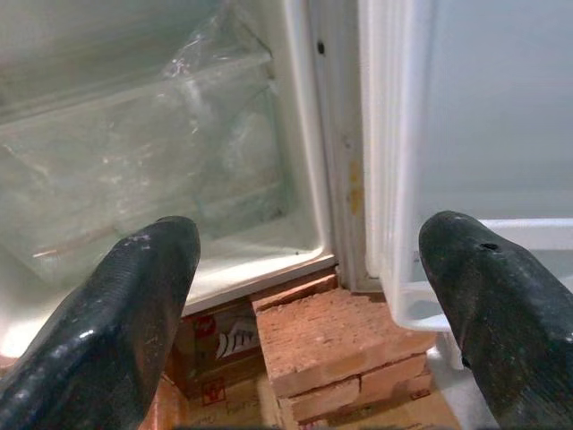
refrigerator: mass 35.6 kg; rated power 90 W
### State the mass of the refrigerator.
35.6 kg

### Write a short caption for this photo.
Open fridge above stacked bricks

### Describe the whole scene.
A white refrigerator stands open, with a clear drawer inside on the left and its door swung out on the right. Reddish-orange bricks are stacked below it, next to printed cardboard. Two dark gripper fingers reach in from the lower corners.

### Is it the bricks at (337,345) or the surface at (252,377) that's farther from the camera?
surface at (252,377)

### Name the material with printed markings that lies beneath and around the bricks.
Brown cardboard

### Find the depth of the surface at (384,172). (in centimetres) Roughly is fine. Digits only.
25

